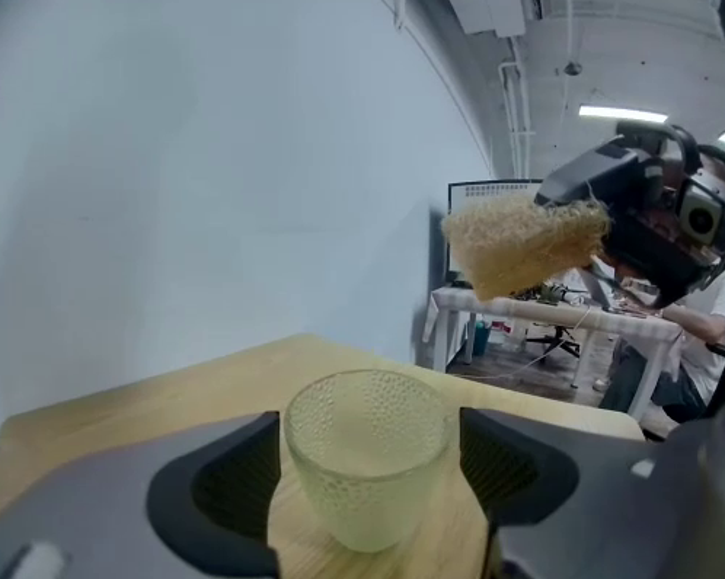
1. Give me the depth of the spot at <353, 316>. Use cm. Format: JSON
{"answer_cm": 63.8}
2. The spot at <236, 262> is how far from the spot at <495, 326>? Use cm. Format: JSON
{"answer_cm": 230.8}
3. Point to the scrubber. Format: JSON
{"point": [526, 240]}
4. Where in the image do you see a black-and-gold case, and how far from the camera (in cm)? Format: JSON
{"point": null, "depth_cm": null}
